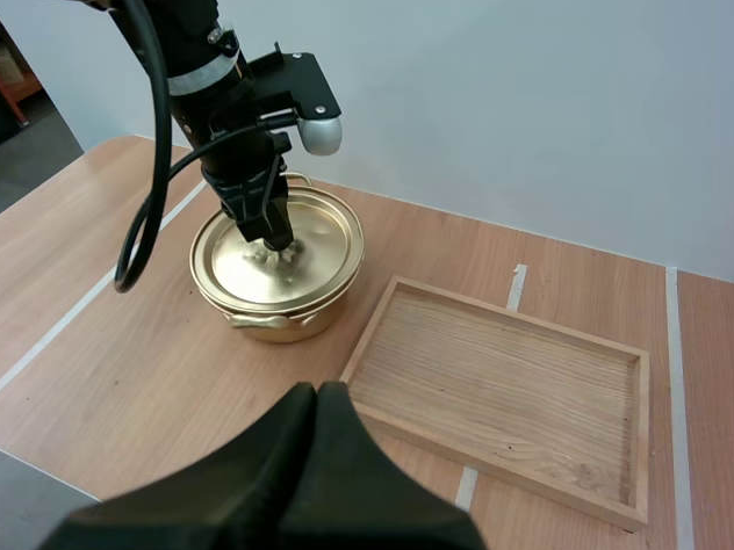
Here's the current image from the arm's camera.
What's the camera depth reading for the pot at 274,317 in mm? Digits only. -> 399
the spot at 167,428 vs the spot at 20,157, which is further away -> spot at 20,157
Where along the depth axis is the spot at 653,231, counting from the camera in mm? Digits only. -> 504
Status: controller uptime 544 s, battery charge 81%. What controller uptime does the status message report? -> 544 s
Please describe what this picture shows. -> A black robotic arm reaches down to the lid of a gold-coloured pot on a wooden surface, beside an empty rectangular wooden tray, with another dark gripper in the foreground.
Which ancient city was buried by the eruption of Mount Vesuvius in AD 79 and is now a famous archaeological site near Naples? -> Pompeii
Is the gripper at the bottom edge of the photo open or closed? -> The gripper at the bottom edge appears to be closed.
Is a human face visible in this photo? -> No, none is visible.
